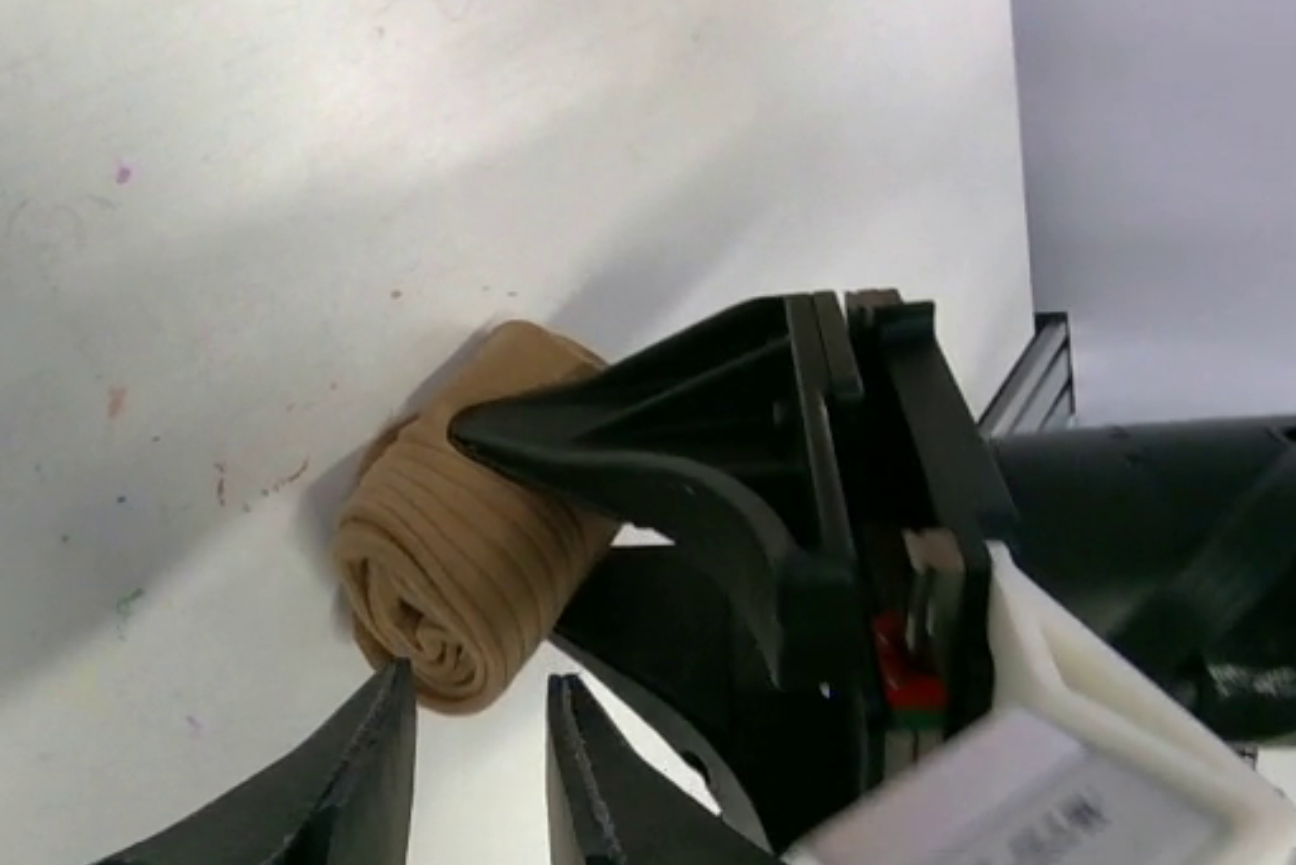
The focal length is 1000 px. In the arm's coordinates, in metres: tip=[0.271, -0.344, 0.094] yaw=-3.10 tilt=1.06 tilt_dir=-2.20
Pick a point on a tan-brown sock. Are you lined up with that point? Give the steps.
Tan-brown sock: pixel (462, 566)
Where the gripper would land if it went straight down: (479, 692)
Error right in the image ≈ 0.032 m
Error up in the image ≈ 0.014 m
Image right, in the arm's axes = (cos(yaw), sin(yaw)) = (cos(-3.10), sin(-3.10)) = (-0.999, -0.042)
Image up, in the arm's axes = (-sin(yaw), cos(yaw)) = (0.042, -0.999)
Move = error right · image right + error up · image up = 0.032 · (-0.999, -0.042) + 0.014 · (0.042, -0.999) = (-0.031, -0.015) m
Target = tip + move = (0.271, -0.344) + (-0.031, -0.015) = (0.240, -0.359) m
Distance to move = √((-0.031)² + (-0.015)²) = 0.034 m
Lined up (within 0.02 m)? 0.034 ≥ 0.02, so no
